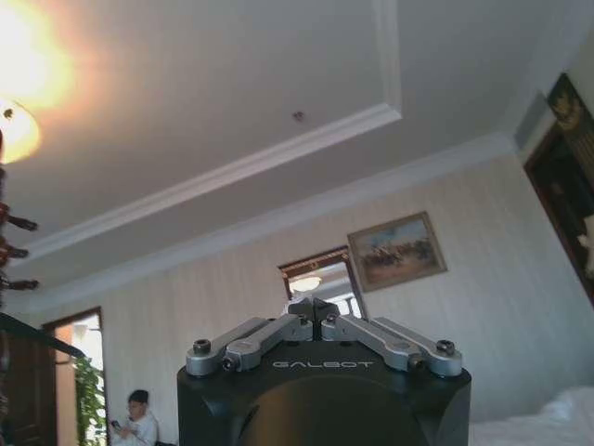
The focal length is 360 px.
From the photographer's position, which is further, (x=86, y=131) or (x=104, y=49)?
(x=86, y=131)

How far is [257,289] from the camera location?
12.759 ft

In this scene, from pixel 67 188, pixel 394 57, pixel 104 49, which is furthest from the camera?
pixel 67 188

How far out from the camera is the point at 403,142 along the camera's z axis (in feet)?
10.63

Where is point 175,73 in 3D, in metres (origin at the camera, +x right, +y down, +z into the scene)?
(-0.663, -0.864, 2.062)

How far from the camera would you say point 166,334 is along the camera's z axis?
13.398 ft

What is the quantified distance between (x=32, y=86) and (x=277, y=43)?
1333mm

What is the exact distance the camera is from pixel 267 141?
2.93 m

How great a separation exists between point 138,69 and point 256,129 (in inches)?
37.97

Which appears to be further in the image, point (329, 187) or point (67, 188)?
point (329, 187)

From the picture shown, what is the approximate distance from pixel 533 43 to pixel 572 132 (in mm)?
651

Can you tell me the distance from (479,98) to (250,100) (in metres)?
1.83

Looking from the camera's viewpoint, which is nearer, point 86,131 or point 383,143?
point 86,131

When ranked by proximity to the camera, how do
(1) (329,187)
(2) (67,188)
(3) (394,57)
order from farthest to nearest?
(1) (329,187) > (2) (67,188) > (3) (394,57)

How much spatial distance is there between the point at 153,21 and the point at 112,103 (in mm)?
634

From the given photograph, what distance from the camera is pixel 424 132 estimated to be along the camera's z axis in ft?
10.40

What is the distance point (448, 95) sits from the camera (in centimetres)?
271.7

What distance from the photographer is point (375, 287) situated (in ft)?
11.53

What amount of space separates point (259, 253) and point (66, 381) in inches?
121.13

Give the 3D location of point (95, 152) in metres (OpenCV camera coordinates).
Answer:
(-1.381, -0.509, 2.532)

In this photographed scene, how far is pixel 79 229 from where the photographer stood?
11.432ft

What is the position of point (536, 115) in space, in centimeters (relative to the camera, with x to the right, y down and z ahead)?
(194.2, -87.1, 285.4)

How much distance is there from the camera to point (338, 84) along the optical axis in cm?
248.1
